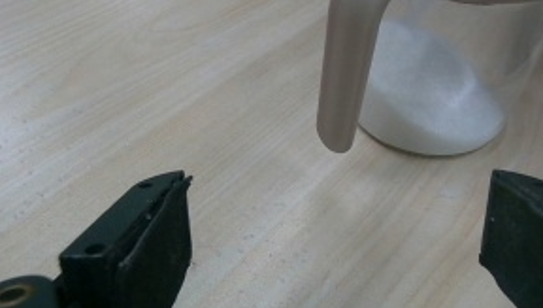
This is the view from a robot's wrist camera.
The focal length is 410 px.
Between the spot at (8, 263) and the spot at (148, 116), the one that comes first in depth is the spot at (8, 263).
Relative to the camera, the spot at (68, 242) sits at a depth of 16.5cm.
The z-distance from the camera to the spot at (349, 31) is 12.4cm.
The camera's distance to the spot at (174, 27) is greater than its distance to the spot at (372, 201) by 9.0cm.
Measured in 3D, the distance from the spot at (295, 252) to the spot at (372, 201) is 4.0cm.
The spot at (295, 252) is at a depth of 15.8cm.
